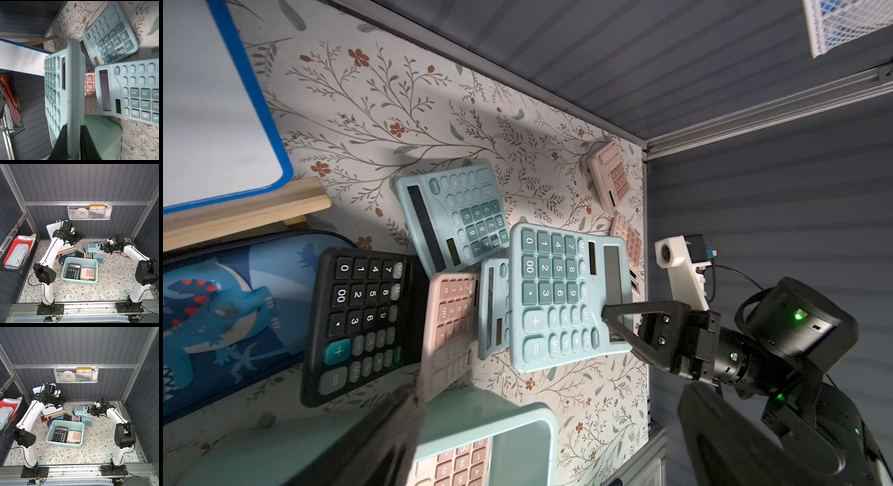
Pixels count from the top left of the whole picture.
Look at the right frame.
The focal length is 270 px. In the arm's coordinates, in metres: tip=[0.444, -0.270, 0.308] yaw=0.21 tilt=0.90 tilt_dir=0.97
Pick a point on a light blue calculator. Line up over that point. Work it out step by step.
Light blue calculator: pixel (560, 294)
Spot straight below the gripper: (385, 314)
Gap right in the picture ≈ 0.104 m
Gap up in the picture ≈ 0.022 m
Picture right, in the arm's axes = (cos(yaw), sin(yaw)) = (cos(0.21), sin(0.21)) = (0.978, 0.208)
Picture up, in the arm's axes = (-sin(yaw), cos(yaw)) = (-0.208, 0.978)
Move = gap right · picture right + gap up · picture up = 0.104 · (0.978, 0.208) + 0.022 · (-0.208, 0.978) = (0.097, 0.043) m
New position = tip + move = (0.444, -0.270) + (0.097, 0.043) = (0.541, -0.227) m
Length of the move = √(0.097² + 0.043²) = 0.106 m
Lined up already (within 0.02 m)? 0.106 ≥ 0.02, so no
